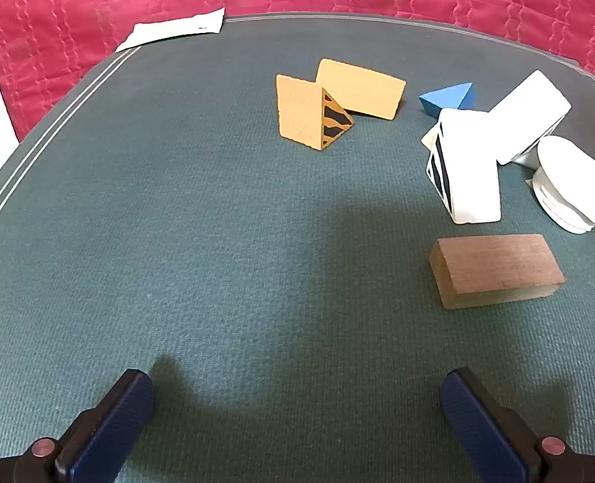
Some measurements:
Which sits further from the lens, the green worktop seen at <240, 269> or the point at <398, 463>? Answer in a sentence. Checking the point at <398, 463> against the green worktop seen at <240, 269>, the farther from the camera turns out to be the green worktop seen at <240, 269>.
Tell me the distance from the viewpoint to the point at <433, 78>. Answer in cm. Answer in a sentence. From where the picture was taken, the point at <433, 78> is about 28.6 centimetres away.
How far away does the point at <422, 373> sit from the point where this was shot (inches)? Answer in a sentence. The point at <422, 373> lies at roughly 4.4 inches from the camera.
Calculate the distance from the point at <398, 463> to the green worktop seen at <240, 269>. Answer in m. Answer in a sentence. From the point at <398, 463> to the green worktop seen at <240, 269> it is 0.096 metres.
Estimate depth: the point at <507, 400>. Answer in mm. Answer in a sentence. Looking through the camera, the point at <507, 400> is about 102 millimetres away.
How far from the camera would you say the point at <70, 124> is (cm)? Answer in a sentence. Along the camera's viewing axis, the point at <70, 124> is 25.0 centimetres out.
